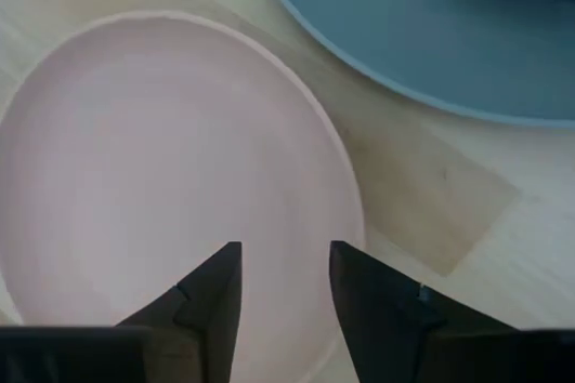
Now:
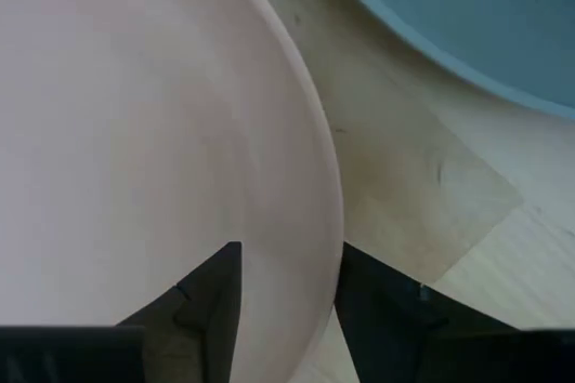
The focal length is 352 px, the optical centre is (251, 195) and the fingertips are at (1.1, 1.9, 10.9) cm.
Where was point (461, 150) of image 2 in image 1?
[460, 158]
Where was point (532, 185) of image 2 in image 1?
[527, 180]
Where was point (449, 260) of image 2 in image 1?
[467, 244]
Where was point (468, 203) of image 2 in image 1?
[474, 198]
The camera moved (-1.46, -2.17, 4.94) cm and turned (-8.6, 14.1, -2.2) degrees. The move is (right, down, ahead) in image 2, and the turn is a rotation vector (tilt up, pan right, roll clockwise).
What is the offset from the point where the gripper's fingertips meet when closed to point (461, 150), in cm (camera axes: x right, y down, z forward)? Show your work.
Same point in image 1: (460, 158)
Lens distortion: small
Corrected for the turn = (460, 158) rotated by (8.6, -14.1, 2.2) degrees = (361, 116)
Disparity in x = 361 − 461 = -100 px
Pixels from centre = 361 − 251 = 110 px
Depth = (focal length × move right − pixels from centre × move ahead) / disparity = (352 × (-1.46) − 110 × 4.94) / (-100) = (-513.92 − 543.4) / (-100) = -1057.32 / (-100) = 10.6 cm
Right of the camera = (x − centre x) × depth / focal length = (461 − 251) × 10.6 / 352 = 6.3 cm
Down from the camera = (y − centre y) × depth / focal length = (150 − 195) × 10.6 / 352 = -1.4 cm
Offset = (right, down, depth) − fingertips = (6.3, -1.4, 10.6) − (1.1, 1.9, 10.9) = (5.2, -3.3, -0.3) cm
If I closed now, would that point be between the fingertips? no
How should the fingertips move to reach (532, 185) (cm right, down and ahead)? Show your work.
Same point in image 1: (527, 180)
Lens distortion: small
Corrected for the turn = (527, 180) rotated by (8.6, -14.1, 2.2) degrees = (412, 140)
Disparity in x = 412 − 532 = -120 px
Pixels from centre = 412 − 251 = 161 px
Depth = (focal length × move right − pixels from centre × move ahead) / disparity = (352 × (-1.46) − 161 × 4.94) / (-120) = (-513.92 − 795.34) / (-120) = -1309.26 / (-120) = 10.9 cm
Right of the camera = (x − centre x) × depth / focal length = (532 − 251) × 10.9 / 352 = 8.7 cm
Down from the camera = (y − centre y) × depth / focal length = (185 − 195) × 10.9 / 352 = -0.3 cm
Offset = (right, down, depth) − fingertips = (8.7, -0.3, 10.9) − (1.1, 1.9, 10.9) = (7.6, -2.2, 0.0) cm
If I closed now, would that point be between the fingertips? no
